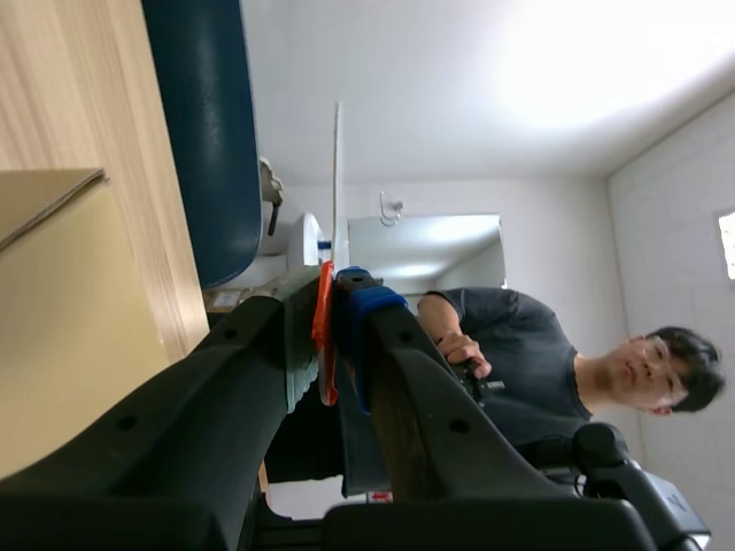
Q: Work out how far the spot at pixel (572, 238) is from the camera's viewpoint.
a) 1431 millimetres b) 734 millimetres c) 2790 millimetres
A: c) 2790 millimetres
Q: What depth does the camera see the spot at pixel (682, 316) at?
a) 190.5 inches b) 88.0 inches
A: b) 88.0 inches
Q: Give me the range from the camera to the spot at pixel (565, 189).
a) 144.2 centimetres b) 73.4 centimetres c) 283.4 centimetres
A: c) 283.4 centimetres
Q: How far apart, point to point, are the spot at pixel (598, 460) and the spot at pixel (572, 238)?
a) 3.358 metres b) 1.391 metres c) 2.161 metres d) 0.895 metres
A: c) 2.161 metres
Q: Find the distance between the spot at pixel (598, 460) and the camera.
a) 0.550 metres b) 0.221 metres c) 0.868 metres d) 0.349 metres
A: c) 0.868 metres
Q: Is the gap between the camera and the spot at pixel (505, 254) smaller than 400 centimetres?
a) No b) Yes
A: b) Yes
